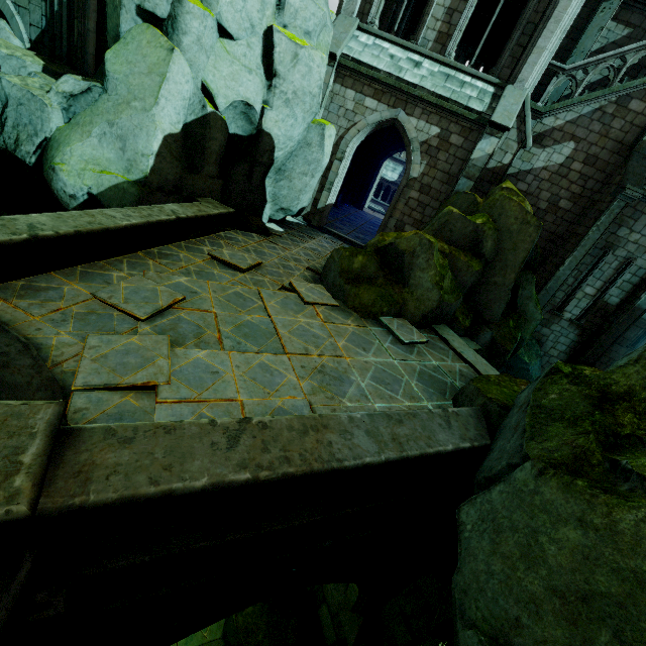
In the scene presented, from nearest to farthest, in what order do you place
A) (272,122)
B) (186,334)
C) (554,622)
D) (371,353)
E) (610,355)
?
1. (554,622)
2. (186,334)
3. (371,353)
4. (272,122)
5. (610,355)

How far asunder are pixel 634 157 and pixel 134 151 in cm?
1654

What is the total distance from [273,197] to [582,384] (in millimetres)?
10976

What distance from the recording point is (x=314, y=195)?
1462 centimetres

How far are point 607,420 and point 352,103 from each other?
45.1 ft

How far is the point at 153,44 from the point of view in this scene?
7.81 m

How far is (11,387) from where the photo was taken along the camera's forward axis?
346cm

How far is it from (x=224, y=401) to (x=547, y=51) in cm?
1544

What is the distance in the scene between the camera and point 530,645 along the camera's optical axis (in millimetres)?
2350

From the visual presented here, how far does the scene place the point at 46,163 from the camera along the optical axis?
842 cm

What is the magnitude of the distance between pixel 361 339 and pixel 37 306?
5728 millimetres

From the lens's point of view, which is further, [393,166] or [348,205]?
[393,166]

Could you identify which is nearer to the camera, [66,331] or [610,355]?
[66,331]

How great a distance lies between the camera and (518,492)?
10.4 ft

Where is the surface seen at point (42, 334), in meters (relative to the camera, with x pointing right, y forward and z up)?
(-3.70, 4.27, -0.15)

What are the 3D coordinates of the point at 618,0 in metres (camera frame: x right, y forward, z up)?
(11.30, 12.36, 12.34)

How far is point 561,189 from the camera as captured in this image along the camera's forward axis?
13.2 m

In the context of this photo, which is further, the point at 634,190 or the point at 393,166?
the point at 393,166

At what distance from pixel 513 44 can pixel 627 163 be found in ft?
19.4

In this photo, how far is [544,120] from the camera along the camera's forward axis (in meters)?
12.5

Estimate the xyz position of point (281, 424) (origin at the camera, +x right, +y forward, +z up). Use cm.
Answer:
(-46, 358, -113)

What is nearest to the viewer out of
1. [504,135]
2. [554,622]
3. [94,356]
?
[554,622]

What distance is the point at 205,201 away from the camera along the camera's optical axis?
31.2 ft
